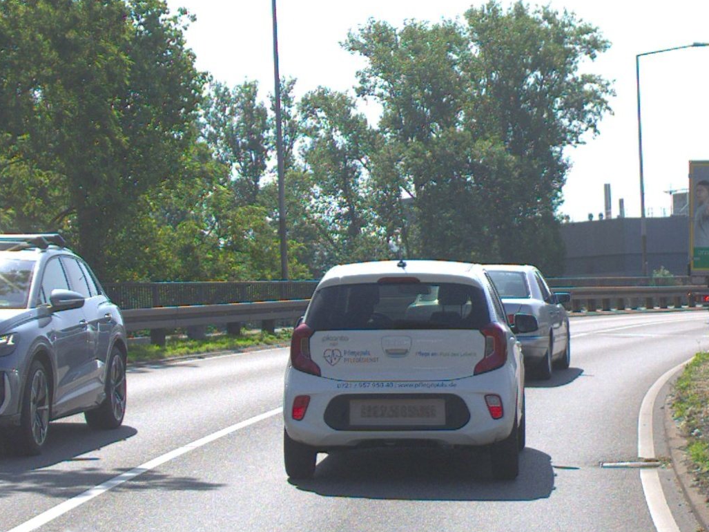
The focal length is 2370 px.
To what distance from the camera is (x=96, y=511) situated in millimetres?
14168

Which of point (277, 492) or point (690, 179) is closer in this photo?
point (277, 492)

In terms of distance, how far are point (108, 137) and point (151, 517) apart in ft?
82.8

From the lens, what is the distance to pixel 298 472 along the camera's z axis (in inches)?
605

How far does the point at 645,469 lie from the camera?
16873mm

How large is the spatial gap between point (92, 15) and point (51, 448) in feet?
66.8

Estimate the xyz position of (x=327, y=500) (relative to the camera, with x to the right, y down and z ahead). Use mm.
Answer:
(-166, 1453, 14748)

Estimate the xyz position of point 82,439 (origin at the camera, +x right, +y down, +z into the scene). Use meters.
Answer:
(-2.20, 1.39, 19.08)

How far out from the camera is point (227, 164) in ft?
168

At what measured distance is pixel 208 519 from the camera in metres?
13.7

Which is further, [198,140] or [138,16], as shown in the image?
[198,140]

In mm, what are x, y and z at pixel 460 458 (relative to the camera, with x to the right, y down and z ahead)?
(679, 1227, 15197)

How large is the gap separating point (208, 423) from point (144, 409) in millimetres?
628

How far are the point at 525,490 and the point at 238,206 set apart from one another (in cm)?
3787

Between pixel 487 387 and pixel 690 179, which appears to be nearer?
pixel 487 387

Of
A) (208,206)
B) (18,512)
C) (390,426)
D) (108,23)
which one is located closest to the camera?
(18,512)

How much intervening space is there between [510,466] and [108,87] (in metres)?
23.9

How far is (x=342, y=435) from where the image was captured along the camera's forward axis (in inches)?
602

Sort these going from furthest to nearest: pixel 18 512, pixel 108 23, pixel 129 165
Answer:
1. pixel 129 165
2. pixel 108 23
3. pixel 18 512

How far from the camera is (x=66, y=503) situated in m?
14.6

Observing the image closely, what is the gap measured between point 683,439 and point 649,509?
5108mm

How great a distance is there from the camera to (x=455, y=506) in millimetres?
14558

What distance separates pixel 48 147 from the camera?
39910 millimetres
